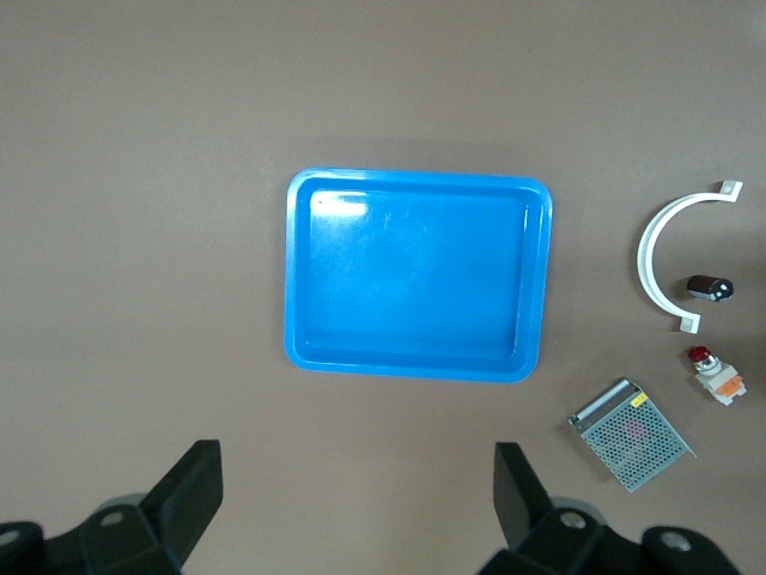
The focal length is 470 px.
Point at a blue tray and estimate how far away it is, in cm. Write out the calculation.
Location: (415, 270)
Edges: (286, 268), (545, 281)
Size in pixels = √((545 − 286)² + (281 − 268)²) = 259 px
Physical size ≈ 33.6 cm
Depth = focal length × physical size / size in pixels = 470 × 33.6 / 259 = 61.0 cm
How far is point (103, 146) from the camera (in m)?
0.612
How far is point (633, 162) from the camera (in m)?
0.591
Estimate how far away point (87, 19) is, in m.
0.589
